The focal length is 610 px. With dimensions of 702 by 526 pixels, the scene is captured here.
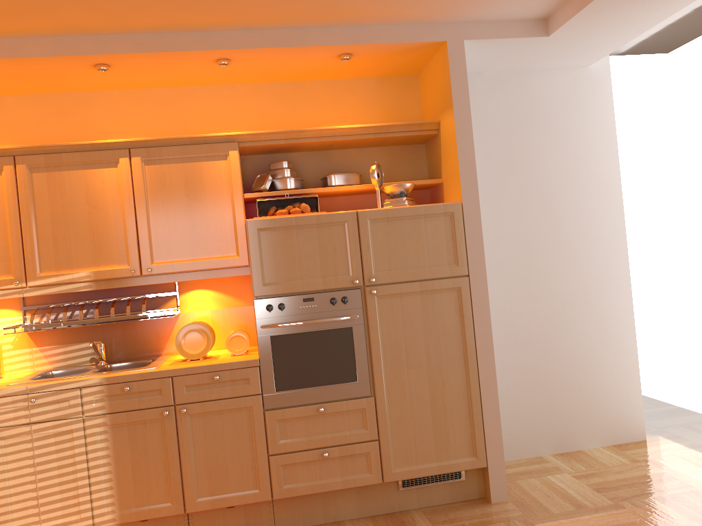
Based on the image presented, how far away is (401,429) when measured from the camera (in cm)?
333

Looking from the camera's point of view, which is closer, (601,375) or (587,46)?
(587,46)

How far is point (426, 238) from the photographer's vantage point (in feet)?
11.1

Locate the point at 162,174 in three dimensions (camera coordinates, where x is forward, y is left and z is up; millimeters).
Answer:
(3415, 1061, 499)

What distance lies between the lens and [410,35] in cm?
336

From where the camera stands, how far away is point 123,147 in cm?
339

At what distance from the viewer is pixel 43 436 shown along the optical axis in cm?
305

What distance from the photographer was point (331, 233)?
3289 mm

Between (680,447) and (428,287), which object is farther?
(680,447)

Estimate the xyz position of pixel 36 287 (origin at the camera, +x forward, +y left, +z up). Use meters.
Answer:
(3.33, 1.72, -0.13)

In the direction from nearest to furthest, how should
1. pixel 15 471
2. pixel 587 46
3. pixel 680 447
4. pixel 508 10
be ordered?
1. pixel 15 471
2. pixel 508 10
3. pixel 587 46
4. pixel 680 447

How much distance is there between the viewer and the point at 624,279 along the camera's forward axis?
4.19 m

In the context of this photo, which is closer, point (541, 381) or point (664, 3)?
point (664, 3)

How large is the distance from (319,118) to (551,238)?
1.75 metres

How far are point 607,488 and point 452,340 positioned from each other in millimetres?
1230

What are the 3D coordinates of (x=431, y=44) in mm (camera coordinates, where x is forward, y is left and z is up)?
(3439, -456, 1235)

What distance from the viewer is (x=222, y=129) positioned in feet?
12.4

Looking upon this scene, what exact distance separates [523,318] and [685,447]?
1335mm

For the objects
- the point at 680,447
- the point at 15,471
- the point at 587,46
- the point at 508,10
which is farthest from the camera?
the point at 680,447

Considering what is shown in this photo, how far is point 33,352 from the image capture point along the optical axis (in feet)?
11.8

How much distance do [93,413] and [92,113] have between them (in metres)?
1.79

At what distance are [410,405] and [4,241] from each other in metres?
2.38

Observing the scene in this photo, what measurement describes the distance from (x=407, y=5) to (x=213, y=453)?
2524 millimetres
